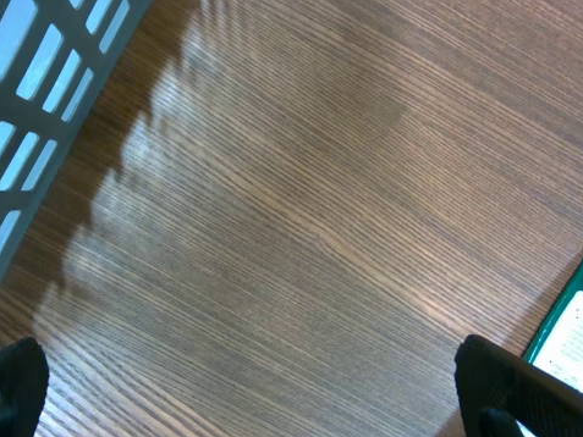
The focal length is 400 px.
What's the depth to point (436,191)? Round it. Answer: 10in.
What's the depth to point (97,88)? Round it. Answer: 9in.
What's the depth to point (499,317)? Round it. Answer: 10in.
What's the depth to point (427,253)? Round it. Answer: 10in.
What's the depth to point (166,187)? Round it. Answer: 9in.
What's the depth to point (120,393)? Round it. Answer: 9in.
